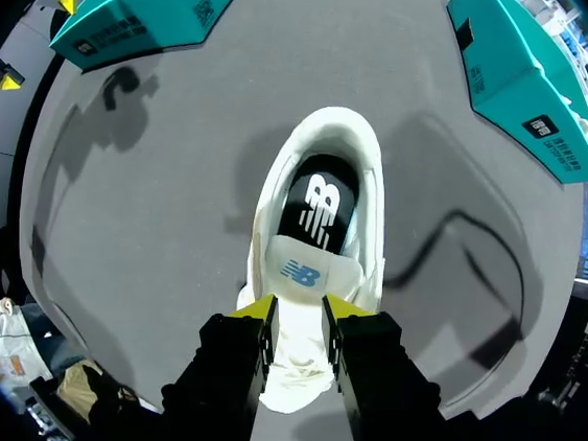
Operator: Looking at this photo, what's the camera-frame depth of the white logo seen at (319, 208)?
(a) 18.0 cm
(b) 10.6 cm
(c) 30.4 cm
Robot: a
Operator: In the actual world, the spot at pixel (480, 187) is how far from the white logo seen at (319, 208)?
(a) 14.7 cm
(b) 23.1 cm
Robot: b
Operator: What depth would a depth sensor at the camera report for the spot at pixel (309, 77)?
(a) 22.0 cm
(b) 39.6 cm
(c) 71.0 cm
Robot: a
